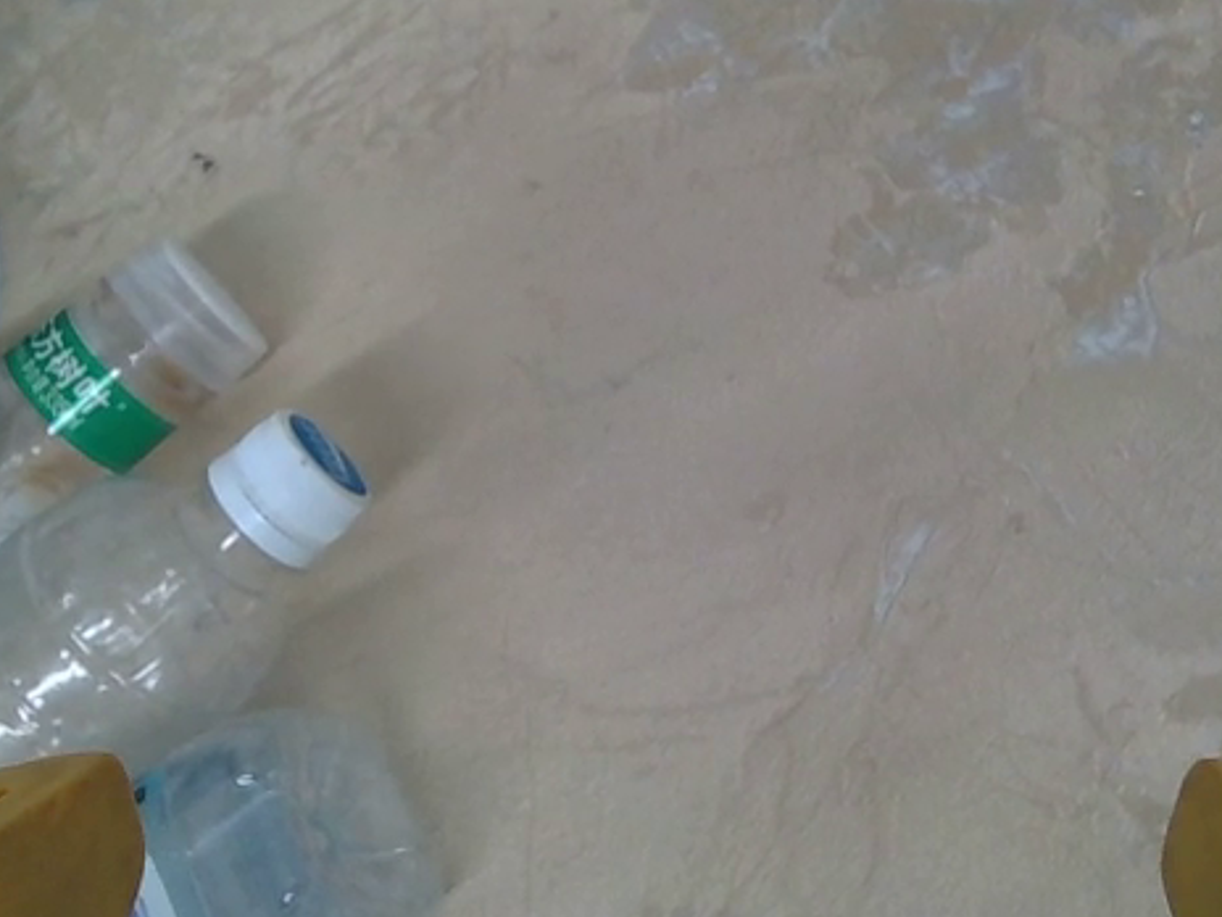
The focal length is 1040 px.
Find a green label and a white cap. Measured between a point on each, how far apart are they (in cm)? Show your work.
Green label: pixel (85, 407), depth: about 24.9 cm
White cap: pixel (285, 486), depth: about 22.0 cm
Gap in the image plane: about 6.1 cm
Depth gap = 24.9 - 22.0 = 2.9 cm
Straight-line distance = sqrt(gap in the image plane^2 + depth gap^2) = sqrt(6.1^2 + 2.9^2) = 6.8 cm
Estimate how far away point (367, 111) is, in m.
0.301
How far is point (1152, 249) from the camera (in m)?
0.230
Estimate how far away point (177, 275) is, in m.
0.256
